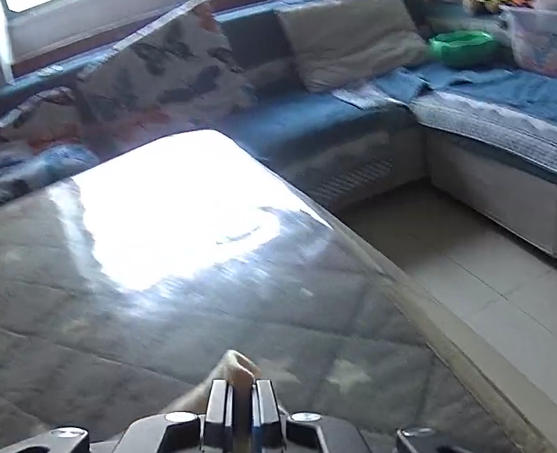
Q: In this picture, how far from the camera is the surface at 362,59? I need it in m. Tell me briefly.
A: Approximately 2.04 meters.
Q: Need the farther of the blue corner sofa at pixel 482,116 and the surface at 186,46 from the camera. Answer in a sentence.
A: My answer is the surface at 186,46.
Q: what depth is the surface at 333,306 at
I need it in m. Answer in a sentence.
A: That's 0.28 meters.
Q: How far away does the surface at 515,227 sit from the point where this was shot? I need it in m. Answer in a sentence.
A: That's 1.42 meters.
